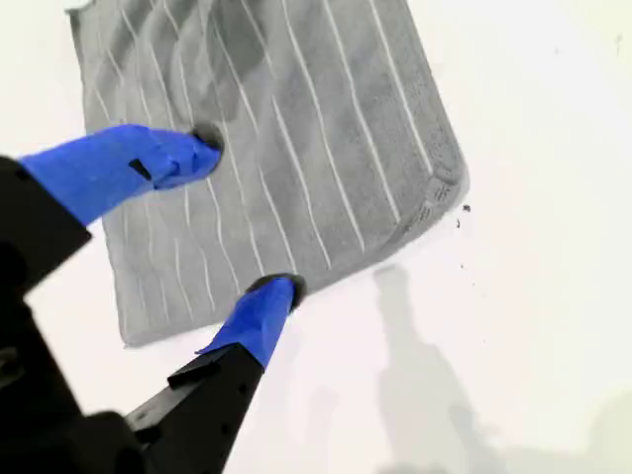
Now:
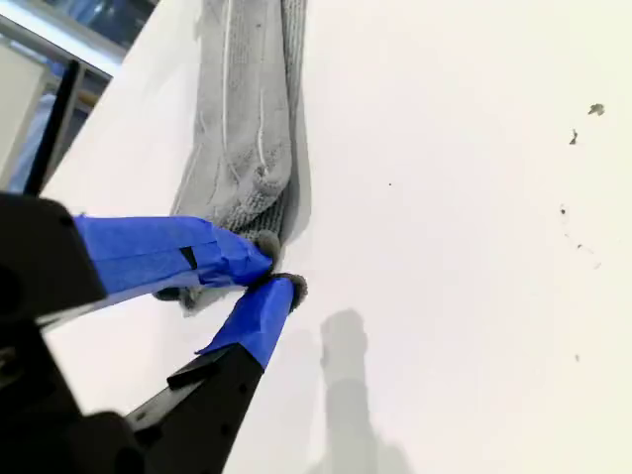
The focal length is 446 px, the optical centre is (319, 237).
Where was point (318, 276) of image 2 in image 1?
[307, 306]
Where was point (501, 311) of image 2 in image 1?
[435, 318]
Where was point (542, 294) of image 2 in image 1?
[454, 306]
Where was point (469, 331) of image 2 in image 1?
[420, 331]
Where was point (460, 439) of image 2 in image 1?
[428, 388]
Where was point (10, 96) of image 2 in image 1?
out of view
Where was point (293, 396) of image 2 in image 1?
[314, 387]
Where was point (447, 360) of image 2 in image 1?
[411, 348]
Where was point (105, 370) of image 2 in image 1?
[113, 404]
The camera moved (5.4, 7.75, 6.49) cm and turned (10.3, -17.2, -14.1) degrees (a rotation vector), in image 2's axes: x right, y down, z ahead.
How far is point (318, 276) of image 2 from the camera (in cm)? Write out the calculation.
In image 1: (307, 306)
Lens distortion: small
Corrected for the turn = (307, 306) rotated by (-10.3, 17.2, 14.1) degrees = (417, 407)
Parallax in y = 407 − 276 = 131 px
Pixels from centre = 407 − 237 = 170 px
Depth = (focal length × move down − pixels from centre × move ahead) ÷ parallax = (446 × 7.75 − 170 × 6.49) ÷ 131 = (3456.5 − 1103.3) ÷ 131 = 2353.2 ÷ 131 = 18.0 cm
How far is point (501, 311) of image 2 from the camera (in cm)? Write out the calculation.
In image 1: (435, 318)
Lens distortion: small
Corrected for the turn = (435, 318) rotated by (-10.3, 17.2, 14.1) degrees = (566, 472)
Parallax in y = 472 − 311 = 161 px
Pixels from centre = 472 − 237 = 235 px
Depth = (focal length × move down − pixels from centre × move ahead) ÷ parallax = (446 × 7.75 − 235 × 6.49) ÷ 161 = (3456.5 − 1525.15) ÷ 161 = 1931.35 ÷ 161 = 12.0 cm
